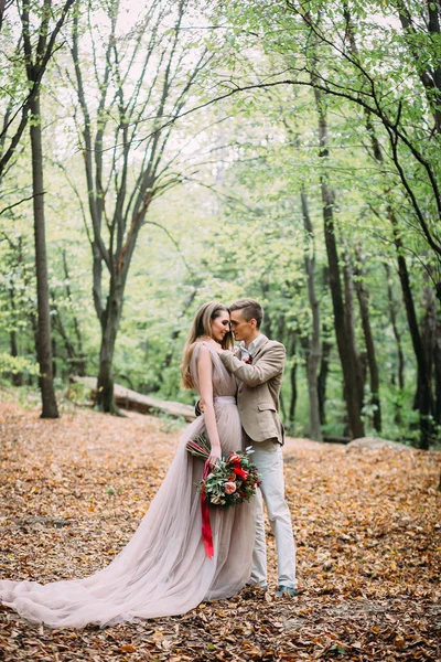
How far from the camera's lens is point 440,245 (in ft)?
31.8

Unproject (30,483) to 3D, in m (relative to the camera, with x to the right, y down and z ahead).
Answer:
(-2.67, 2.15, 8.34)

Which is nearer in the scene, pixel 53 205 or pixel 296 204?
pixel 53 205

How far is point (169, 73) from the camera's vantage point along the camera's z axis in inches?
520

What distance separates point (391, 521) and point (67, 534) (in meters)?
4.39

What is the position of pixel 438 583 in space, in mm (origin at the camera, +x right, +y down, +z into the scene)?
(2299, 2659, 6258)

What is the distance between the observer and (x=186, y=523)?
16.9ft

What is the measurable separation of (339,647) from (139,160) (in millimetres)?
16087

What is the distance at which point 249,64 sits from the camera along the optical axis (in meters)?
7.51

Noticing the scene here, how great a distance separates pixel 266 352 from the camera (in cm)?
533

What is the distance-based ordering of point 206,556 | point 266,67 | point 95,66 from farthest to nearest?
point 95,66 > point 266,67 > point 206,556

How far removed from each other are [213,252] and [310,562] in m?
16.5

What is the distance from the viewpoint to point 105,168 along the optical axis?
18219mm

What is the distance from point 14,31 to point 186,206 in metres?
13.7

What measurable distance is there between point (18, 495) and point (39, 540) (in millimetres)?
1746

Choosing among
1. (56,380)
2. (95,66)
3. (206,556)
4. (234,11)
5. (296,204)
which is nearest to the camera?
(206,556)

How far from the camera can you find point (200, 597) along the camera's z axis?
468cm

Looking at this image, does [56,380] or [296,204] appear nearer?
[56,380]

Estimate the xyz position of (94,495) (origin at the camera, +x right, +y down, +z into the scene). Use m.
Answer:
(-1.76, 2.29, 8.24)

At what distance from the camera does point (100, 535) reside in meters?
6.62

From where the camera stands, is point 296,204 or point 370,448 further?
point 296,204

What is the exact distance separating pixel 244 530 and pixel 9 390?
14.8m

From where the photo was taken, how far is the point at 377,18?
7266 mm
